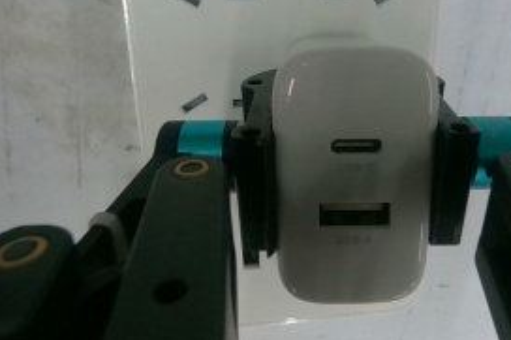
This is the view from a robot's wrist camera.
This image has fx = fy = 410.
### Can you estimate how wide the white charger at x=354, y=85 actually is?
1. 1.9 inches
2. 2.7 inches
3. 1.3 inches
3

### The white charger at x=354, y=85, length end to end?
1. 10.3 inches
2. 5.0 inches
3. 2.4 inches
4. 21.3 inches
3

### Tell me the distance from the viewpoint to the white charger at x=354, y=85.
1. 1.7 inches
2. 3.3 inches
3. 6.6 inches
2

